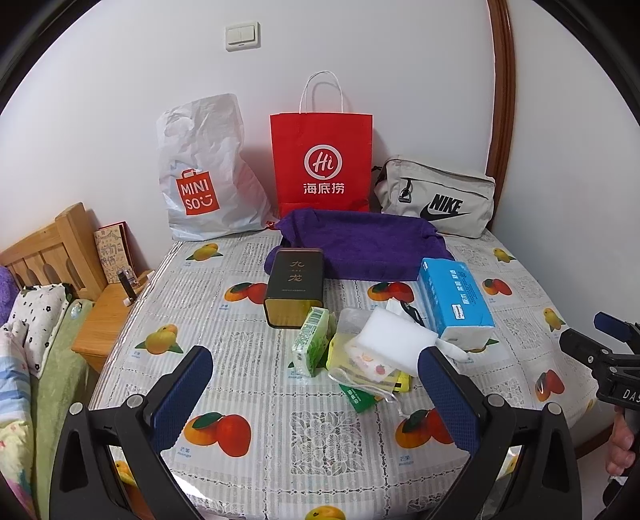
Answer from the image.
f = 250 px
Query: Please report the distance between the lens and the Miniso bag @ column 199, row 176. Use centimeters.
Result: 42.4
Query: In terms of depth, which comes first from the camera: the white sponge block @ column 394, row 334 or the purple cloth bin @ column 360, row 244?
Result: white sponge block
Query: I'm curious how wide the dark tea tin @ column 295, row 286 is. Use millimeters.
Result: 78
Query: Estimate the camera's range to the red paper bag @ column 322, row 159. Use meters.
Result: 0.512
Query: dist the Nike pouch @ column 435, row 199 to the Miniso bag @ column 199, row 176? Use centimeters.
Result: 54.8
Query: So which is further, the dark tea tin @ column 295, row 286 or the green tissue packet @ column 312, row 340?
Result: dark tea tin
